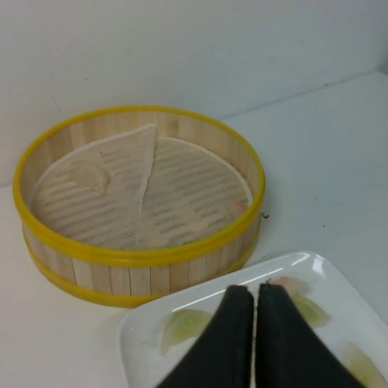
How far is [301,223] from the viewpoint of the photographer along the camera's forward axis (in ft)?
1.87

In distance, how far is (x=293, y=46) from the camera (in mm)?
732

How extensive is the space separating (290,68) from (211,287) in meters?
0.43

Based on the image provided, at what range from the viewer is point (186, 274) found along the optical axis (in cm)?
45.5

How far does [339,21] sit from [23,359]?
64.5 centimetres

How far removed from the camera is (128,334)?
0.43 metres

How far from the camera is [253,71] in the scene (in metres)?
0.72

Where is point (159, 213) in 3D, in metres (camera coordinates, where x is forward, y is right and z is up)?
(0.523, -0.036, -0.021)

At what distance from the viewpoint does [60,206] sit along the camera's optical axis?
524 millimetres

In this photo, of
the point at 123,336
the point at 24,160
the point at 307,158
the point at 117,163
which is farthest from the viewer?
the point at 307,158

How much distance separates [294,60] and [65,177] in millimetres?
406

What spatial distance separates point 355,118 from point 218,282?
0.43 m

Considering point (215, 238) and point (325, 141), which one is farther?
point (325, 141)

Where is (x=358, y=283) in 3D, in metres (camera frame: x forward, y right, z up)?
(0.503, 0.176, -0.096)

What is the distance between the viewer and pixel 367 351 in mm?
436

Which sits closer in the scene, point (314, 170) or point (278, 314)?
point (278, 314)

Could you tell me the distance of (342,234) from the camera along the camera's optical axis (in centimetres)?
56.0
